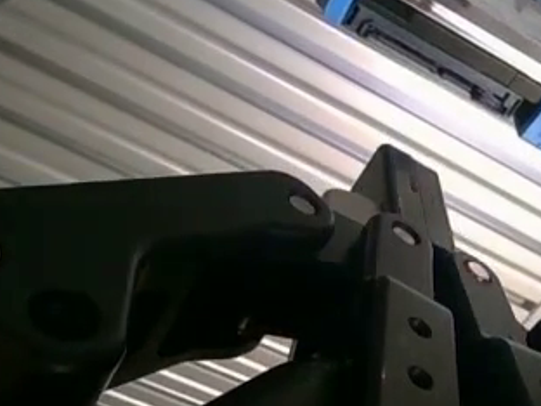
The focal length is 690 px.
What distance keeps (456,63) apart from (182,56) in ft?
0.671

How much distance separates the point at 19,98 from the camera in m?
0.401

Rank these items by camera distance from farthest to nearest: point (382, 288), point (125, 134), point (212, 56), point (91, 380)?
1. point (125, 134)
2. point (212, 56)
3. point (382, 288)
4. point (91, 380)

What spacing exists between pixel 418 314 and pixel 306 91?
29.5 cm

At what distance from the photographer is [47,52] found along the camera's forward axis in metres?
0.384

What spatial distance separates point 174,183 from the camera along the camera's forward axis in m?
0.103

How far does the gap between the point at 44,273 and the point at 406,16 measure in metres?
0.147

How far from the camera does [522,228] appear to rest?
402mm

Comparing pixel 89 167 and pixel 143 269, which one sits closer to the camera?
pixel 143 269

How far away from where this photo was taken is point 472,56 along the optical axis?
19.9 cm

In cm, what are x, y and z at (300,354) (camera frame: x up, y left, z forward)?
(-2.4, -0.5, 10.8)

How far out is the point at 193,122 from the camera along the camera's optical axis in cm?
39.3

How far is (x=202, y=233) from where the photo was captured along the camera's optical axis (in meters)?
0.095

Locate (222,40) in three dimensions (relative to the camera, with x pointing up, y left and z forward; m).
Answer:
(0.085, 0.024, 0.367)

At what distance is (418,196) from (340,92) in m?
0.241

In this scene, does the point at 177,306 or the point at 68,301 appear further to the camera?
the point at 177,306

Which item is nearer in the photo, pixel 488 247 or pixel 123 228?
pixel 123 228

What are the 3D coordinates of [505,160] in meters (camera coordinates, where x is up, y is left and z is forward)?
(0.024, -0.135, 0.380)

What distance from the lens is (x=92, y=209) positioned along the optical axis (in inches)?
3.57

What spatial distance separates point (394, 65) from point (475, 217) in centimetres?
11.0

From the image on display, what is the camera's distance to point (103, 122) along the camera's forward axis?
1.318 ft

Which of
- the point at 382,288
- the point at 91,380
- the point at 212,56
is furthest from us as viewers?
the point at 212,56

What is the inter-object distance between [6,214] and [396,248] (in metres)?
0.057
